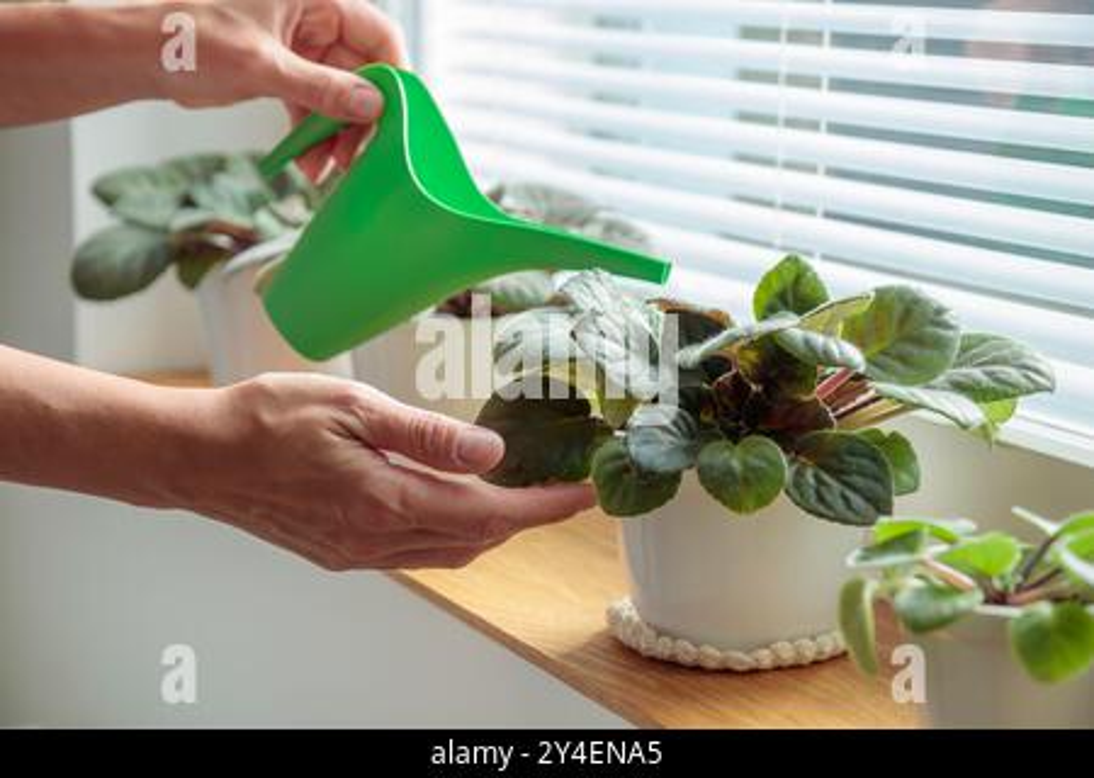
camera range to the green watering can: 144 centimetres
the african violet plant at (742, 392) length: 27 centimetres
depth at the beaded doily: 131 centimetres
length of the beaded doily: 12 centimetres
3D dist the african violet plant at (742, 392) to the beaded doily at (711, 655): 14 centimetres
